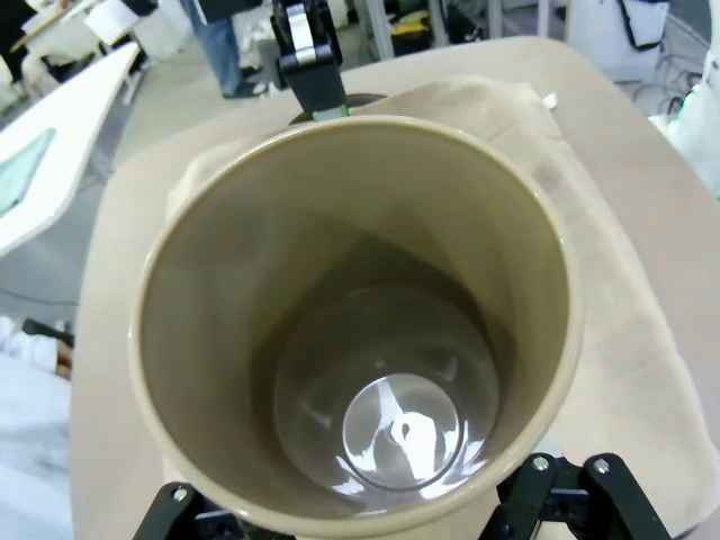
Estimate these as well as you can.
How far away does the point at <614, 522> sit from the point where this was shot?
Around 6.9 centimetres

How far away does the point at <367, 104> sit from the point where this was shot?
Around 34.5 centimetres

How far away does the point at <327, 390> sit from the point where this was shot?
Around 15.6 centimetres

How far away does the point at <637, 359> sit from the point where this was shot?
Around 20.0 centimetres

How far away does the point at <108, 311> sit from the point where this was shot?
Around 31.9 centimetres

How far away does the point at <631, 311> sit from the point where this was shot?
Around 21.2 centimetres

